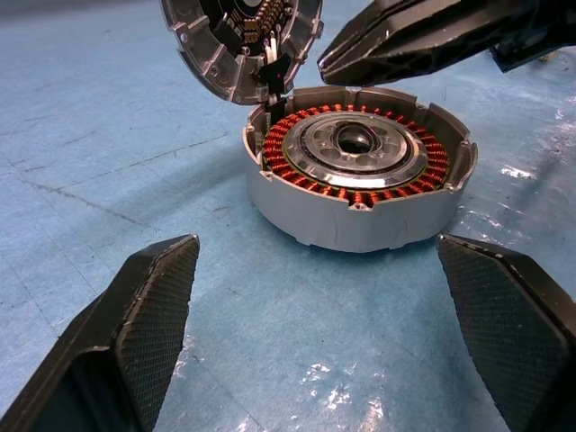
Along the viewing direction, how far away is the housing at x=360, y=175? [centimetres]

13.3 centimetres

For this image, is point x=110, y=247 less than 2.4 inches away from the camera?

no

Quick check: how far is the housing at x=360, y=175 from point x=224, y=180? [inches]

2.6 inches

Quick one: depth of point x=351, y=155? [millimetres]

138 millimetres

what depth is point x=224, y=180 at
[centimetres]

16.7 centimetres

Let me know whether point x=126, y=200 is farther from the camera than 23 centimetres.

no

